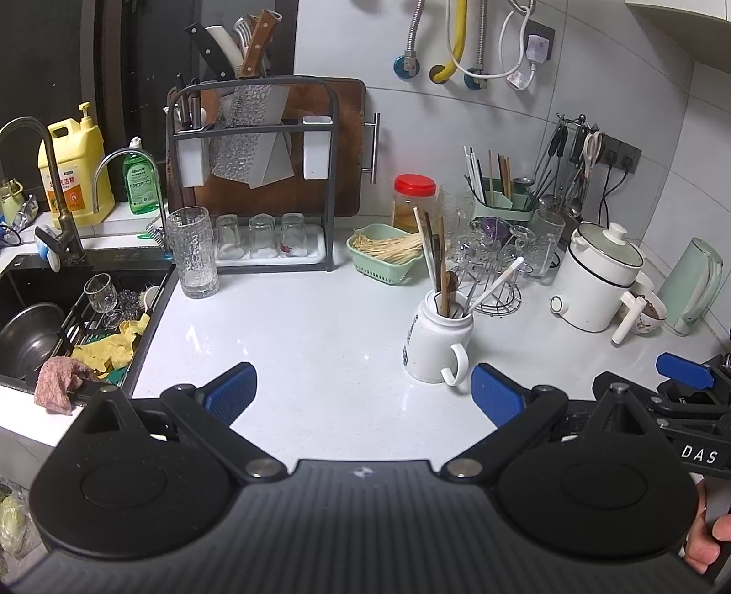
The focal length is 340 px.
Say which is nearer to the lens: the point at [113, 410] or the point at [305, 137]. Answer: the point at [113, 410]
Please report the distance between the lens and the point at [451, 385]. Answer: ~496 mm
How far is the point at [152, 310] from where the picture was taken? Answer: ~561 mm
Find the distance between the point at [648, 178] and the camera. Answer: ~819 mm
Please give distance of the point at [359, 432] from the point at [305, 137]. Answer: ~468 mm
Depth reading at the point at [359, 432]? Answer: ~423 mm
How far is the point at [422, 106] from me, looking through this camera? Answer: ~671 mm
